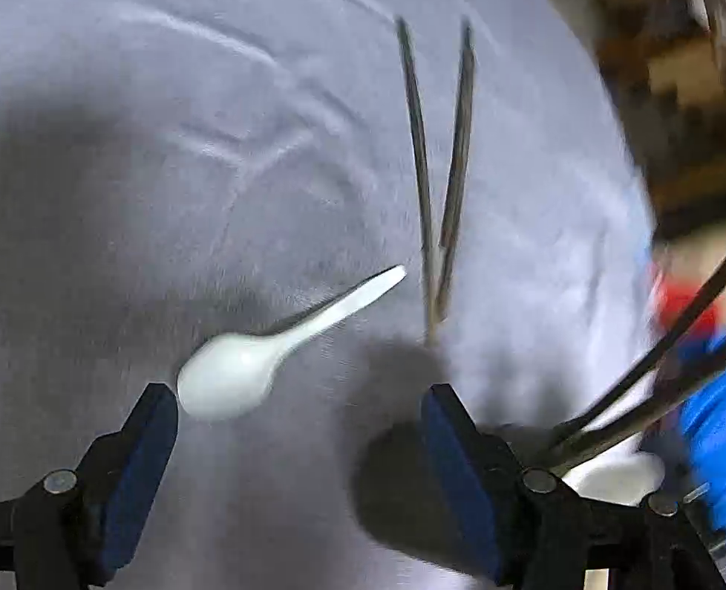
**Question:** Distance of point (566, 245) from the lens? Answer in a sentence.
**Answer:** I'd say 35.5 cm.

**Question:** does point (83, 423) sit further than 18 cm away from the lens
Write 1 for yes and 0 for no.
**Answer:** 0

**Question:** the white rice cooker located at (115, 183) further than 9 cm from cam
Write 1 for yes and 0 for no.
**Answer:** This photo doesn't show any white rice cooker.

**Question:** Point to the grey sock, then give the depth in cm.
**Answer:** There isn't a grey sock in this view.

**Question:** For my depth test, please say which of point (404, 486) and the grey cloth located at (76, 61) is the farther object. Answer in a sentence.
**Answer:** That's point (404, 486).

